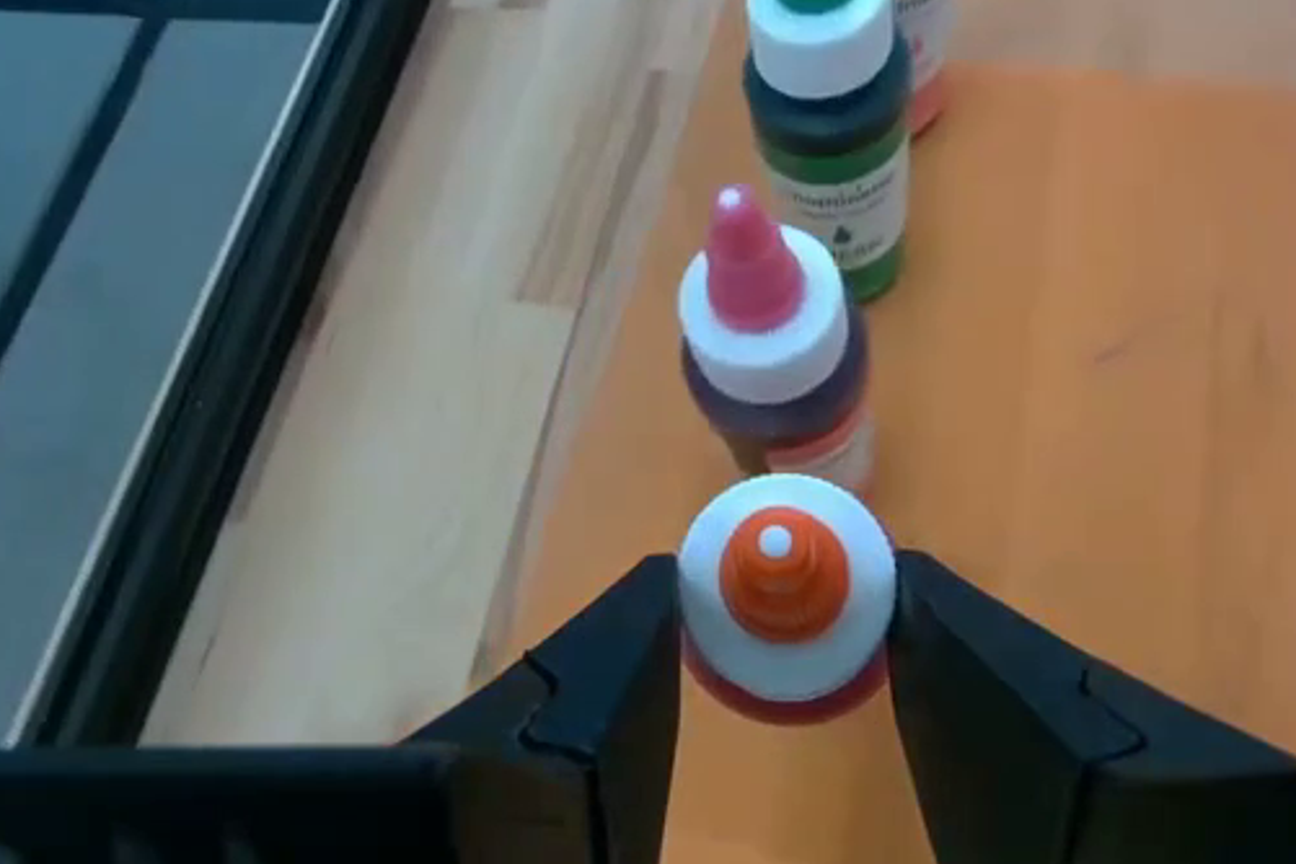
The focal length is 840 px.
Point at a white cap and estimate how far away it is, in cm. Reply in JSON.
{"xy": [821, 53], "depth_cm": 15.5}
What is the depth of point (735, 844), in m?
0.20
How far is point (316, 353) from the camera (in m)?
0.26
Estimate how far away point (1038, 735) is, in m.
0.07
